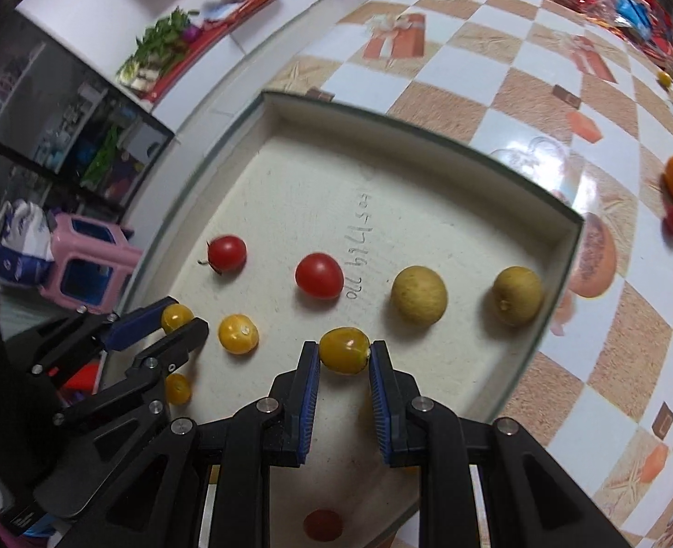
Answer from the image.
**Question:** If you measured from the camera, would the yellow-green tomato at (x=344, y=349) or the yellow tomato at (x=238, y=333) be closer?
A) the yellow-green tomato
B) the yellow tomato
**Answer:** A)

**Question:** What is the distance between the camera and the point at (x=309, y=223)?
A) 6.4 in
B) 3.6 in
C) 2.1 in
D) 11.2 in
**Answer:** A)

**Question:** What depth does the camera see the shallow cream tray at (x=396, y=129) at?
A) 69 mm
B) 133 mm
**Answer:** B)

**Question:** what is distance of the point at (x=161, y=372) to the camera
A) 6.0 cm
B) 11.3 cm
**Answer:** B)

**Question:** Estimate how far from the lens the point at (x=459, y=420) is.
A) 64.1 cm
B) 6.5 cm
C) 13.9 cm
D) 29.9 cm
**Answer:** B)

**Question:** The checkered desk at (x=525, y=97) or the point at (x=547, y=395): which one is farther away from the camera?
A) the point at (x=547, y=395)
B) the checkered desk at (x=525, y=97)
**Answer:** B)

